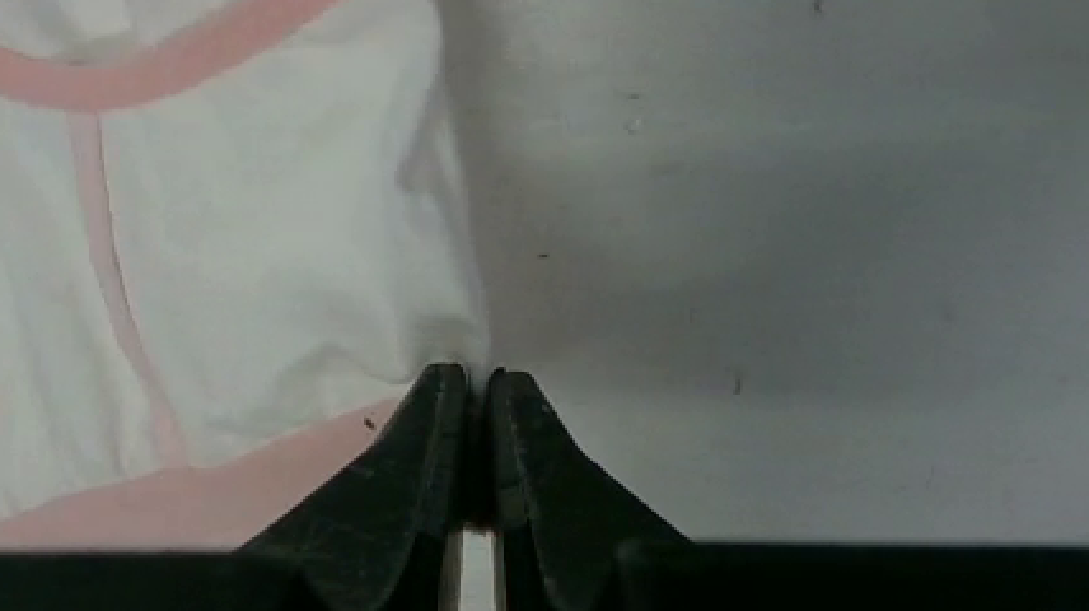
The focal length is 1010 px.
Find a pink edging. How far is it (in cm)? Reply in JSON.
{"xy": [82, 126], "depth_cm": 18.8}
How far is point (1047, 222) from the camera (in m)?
0.170
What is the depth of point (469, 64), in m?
0.176
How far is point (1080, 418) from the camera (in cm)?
17.8
